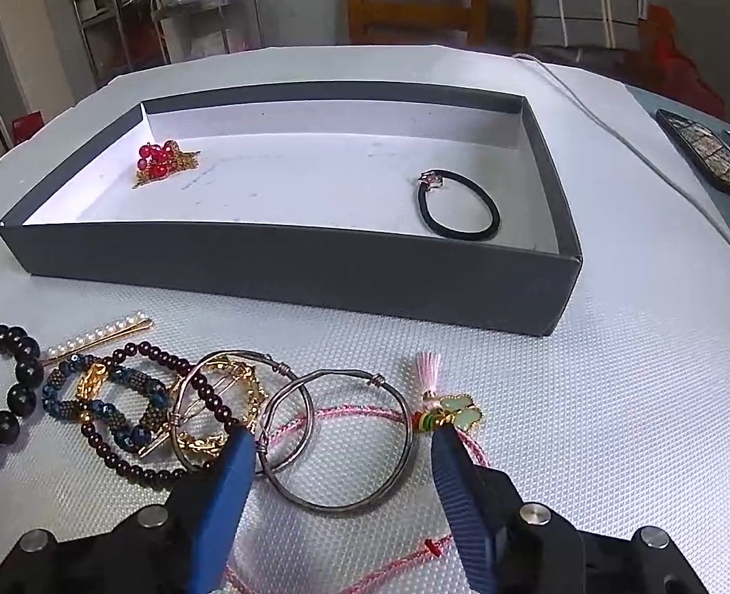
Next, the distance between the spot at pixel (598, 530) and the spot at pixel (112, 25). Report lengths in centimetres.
276.4 cm.
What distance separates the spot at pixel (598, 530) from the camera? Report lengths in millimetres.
102 mm.
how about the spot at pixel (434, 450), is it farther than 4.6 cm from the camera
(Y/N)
Y.
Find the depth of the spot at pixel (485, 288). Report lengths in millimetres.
142 mm.
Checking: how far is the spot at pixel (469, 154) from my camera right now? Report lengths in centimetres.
25.4 cm.
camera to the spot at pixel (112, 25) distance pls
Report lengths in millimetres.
1711 mm.
